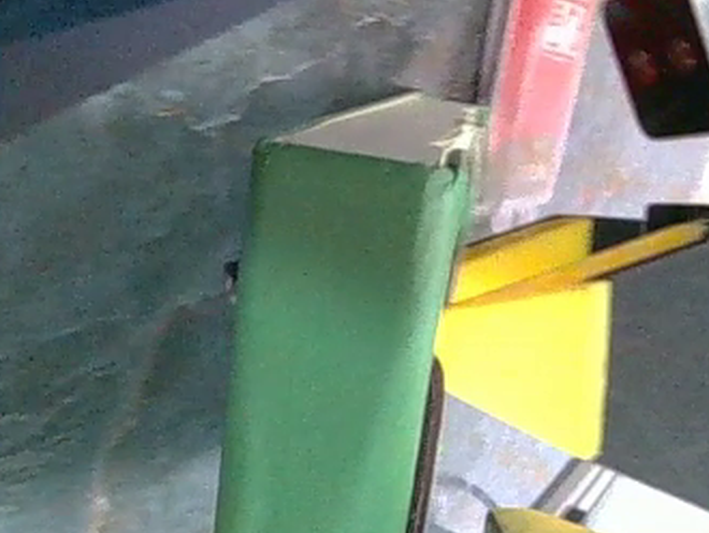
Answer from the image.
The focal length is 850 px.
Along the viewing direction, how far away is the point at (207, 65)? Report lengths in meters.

0.136

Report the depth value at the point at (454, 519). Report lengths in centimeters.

32.6

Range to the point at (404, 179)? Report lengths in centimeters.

6.2

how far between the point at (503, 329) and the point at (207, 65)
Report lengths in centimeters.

7.6

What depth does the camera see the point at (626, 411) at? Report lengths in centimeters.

16.1

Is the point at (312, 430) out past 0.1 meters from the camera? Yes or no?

no

